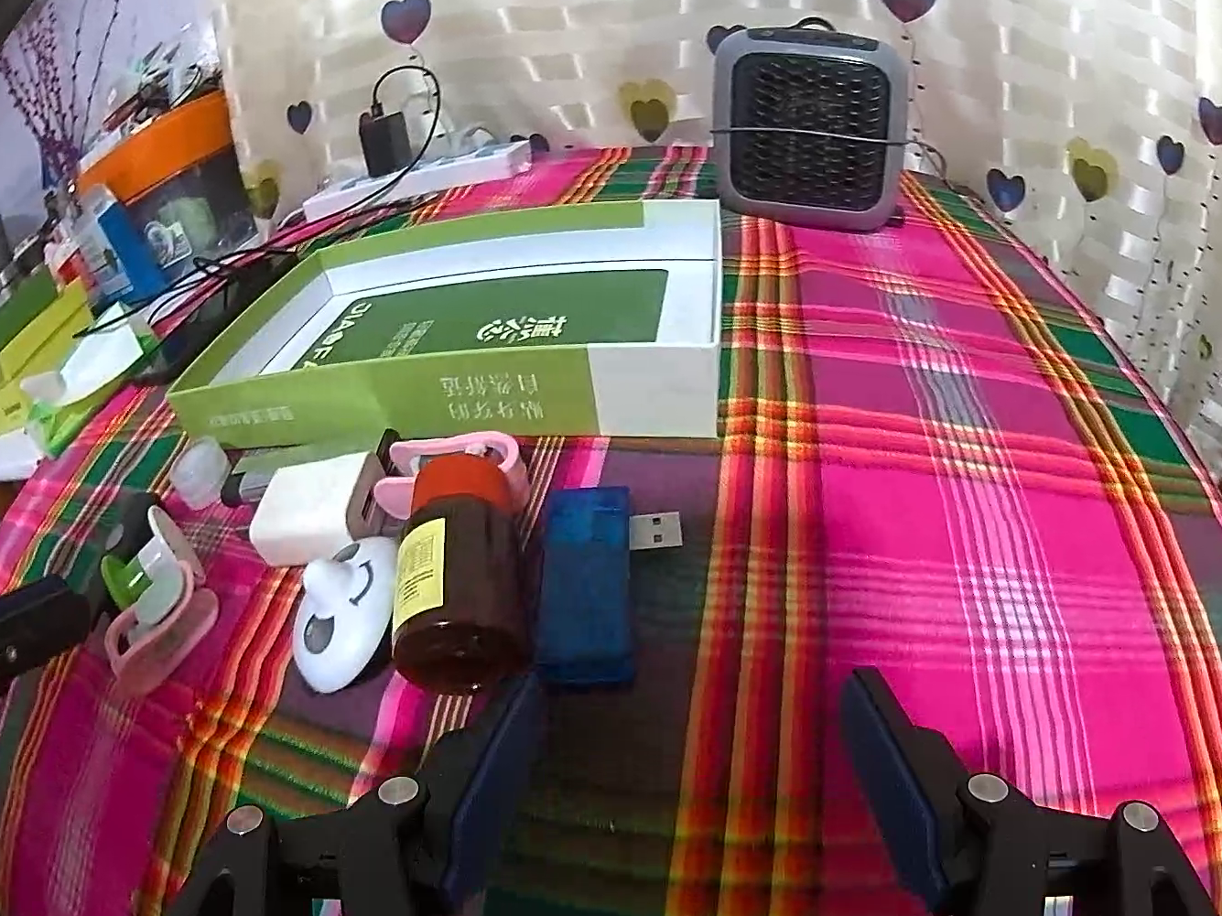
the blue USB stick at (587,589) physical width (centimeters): 2.1
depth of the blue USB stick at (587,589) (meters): 0.130
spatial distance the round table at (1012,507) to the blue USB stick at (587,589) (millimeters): 132
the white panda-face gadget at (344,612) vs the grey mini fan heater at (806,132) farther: grey mini fan heater
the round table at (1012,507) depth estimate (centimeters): 15.8
